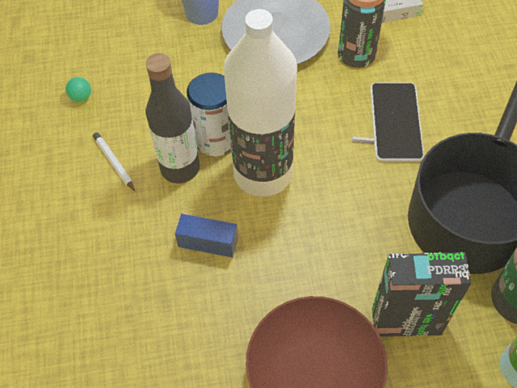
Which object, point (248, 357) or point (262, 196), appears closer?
point (248, 357)

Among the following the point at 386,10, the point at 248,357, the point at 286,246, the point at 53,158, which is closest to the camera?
the point at 248,357

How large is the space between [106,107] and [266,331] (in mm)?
457

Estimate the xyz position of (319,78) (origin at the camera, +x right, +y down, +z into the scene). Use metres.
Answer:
(0.098, -0.185, 1.146)

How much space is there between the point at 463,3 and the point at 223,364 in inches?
29.33

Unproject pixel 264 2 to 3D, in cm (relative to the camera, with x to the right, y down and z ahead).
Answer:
(1.0, -32.7, 121.9)

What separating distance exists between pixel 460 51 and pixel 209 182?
0.474m

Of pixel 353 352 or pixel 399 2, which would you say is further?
pixel 399 2

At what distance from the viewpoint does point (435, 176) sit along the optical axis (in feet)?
3.404

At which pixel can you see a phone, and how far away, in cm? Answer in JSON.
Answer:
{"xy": [396, 123], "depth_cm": 108.7}

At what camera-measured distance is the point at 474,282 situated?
3.144 ft

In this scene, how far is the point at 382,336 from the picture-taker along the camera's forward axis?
0.921 m

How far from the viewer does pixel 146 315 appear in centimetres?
94.4

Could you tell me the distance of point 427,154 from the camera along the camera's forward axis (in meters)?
0.952

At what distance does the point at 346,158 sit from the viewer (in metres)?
1.065

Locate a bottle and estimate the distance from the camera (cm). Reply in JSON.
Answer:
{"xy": [170, 123], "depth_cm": 92.7}

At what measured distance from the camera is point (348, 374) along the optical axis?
893 mm

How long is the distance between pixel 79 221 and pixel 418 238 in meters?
0.478

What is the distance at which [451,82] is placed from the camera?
3.729ft
